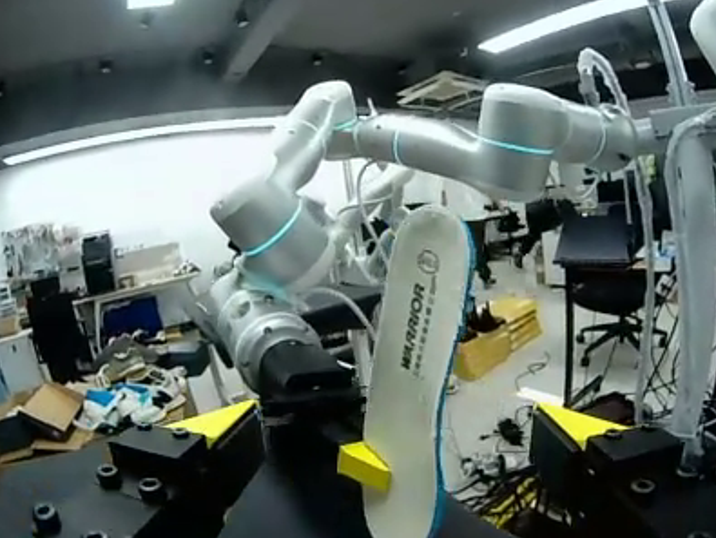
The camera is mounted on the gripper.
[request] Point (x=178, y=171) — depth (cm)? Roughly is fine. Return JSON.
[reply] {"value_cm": 437}
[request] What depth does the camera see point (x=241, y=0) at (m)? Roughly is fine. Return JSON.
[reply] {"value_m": 2.93}
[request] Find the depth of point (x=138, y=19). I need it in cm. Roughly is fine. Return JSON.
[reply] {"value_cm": 264}
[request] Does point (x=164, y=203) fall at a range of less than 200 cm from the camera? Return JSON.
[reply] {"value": false}
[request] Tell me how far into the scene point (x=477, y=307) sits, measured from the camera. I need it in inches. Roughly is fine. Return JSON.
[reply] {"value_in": 97}
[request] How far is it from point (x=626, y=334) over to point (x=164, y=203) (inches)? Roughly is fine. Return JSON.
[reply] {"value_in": 192}
